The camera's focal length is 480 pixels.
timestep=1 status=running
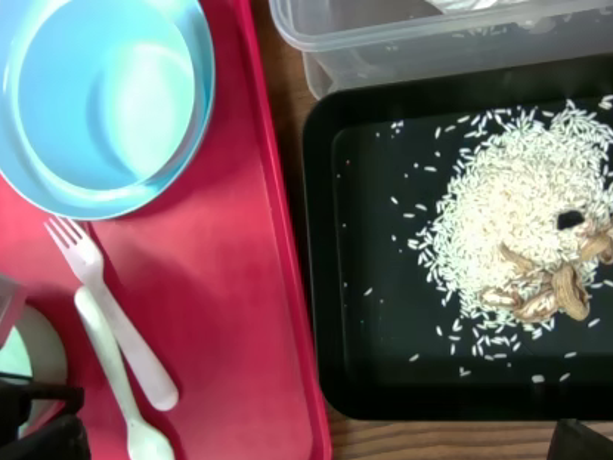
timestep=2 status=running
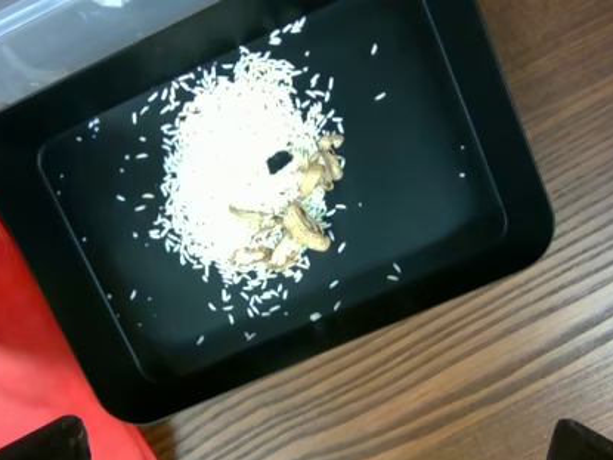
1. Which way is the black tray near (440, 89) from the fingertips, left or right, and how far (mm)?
Right by 70 millimetres.
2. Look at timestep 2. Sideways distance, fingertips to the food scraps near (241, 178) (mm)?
Left by 46 millimetres.
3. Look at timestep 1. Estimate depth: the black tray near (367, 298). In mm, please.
About 305 millimetres.
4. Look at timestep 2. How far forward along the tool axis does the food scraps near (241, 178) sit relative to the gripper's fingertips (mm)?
About 204 millimetres.
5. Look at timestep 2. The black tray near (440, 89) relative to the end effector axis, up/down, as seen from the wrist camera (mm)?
Up by 49 millimetres.
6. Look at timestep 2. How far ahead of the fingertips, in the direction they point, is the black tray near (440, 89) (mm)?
About 222 millimetres.
